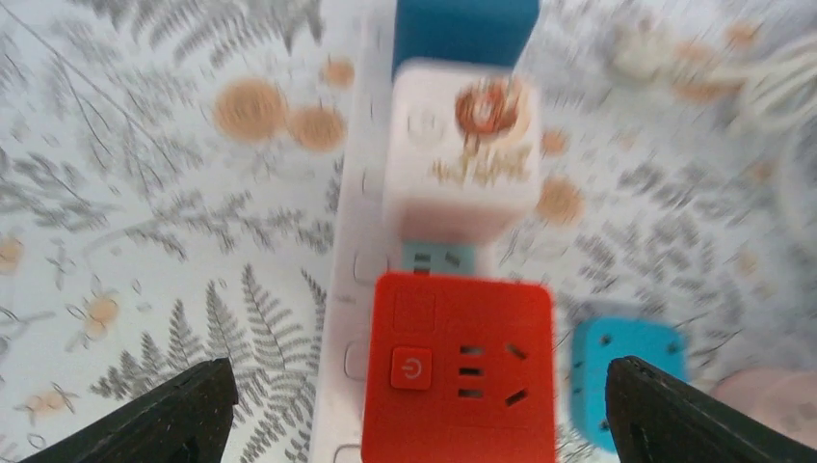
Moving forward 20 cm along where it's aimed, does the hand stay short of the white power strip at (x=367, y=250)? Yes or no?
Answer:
No
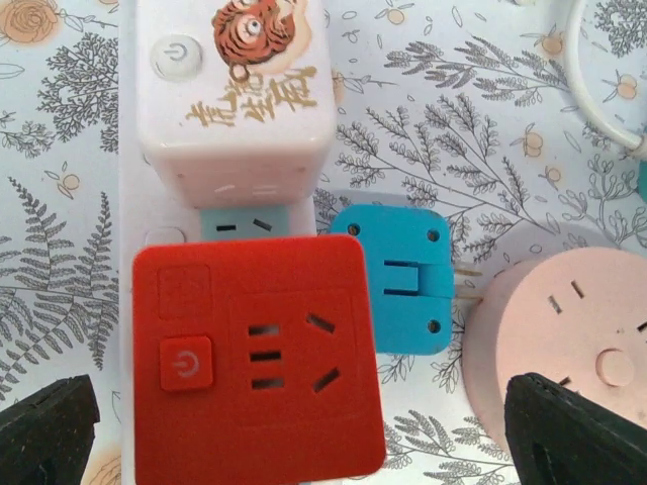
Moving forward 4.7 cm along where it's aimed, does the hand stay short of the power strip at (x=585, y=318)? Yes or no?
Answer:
Yes
